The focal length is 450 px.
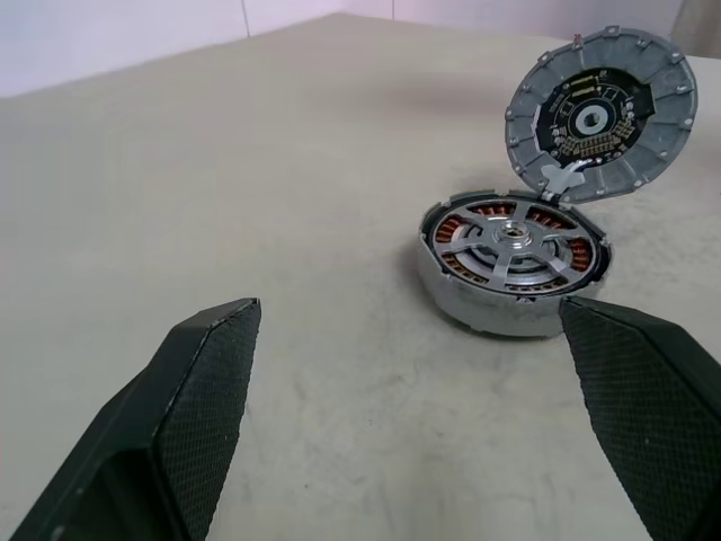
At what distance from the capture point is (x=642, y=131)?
0.689 ft

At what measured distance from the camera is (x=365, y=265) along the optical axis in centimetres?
24.0

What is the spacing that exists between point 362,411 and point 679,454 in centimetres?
11.7

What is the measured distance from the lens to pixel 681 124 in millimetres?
197

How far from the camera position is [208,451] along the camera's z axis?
72 millimetres

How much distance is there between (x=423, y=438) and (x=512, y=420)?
0.112 ft

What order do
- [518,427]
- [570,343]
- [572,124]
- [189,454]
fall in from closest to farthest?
[189,454] < [570,343] < [518,427] < [572,124]

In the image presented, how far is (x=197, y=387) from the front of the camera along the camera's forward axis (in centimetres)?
6.8

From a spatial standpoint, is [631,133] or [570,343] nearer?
[570,343]

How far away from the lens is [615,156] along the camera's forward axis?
221mm

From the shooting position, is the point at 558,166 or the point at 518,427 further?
the point at 558,166

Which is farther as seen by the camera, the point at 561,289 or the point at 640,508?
the point at 561,289

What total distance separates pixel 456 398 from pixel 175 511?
0.424 feet

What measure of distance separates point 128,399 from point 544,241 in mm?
189

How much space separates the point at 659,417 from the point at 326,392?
0.127m

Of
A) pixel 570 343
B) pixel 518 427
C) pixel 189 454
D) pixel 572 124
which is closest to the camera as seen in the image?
pixel 189 454

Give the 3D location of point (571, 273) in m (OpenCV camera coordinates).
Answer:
(0.089, 0.000, 0.188)

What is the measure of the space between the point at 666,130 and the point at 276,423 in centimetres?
21.4

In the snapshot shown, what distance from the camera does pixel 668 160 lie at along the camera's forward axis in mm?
206

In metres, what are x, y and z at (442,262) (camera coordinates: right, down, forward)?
(0.035, -0.005, 0.197)

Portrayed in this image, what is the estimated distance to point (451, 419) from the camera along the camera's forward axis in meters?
0.166

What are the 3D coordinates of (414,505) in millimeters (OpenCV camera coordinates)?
(17, 75, 142)

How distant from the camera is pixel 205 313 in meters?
0.084
